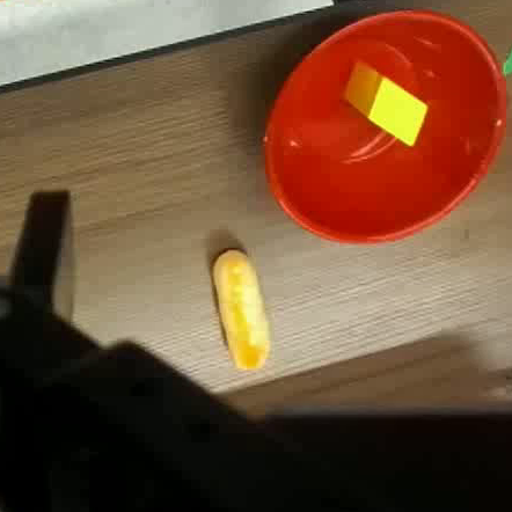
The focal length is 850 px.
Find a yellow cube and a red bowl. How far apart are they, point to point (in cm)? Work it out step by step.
Yellow cube: pixel (386, 105), depth ≈ 55.8 cm
Red bowl: pixel (380, 191), depth ≈ 60.6 cm
Difference in the image plane ≈ 6.0 cm
Depth difference = 60.6 - 55.8 = 4.8 cm
Straight-line distance = √(difference in the image plane² + depth difference²) = √(6.0² + 4.8²) = 7.7 cm
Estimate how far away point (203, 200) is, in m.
0.601
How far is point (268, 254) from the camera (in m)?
0.631
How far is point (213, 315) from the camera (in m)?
0.640
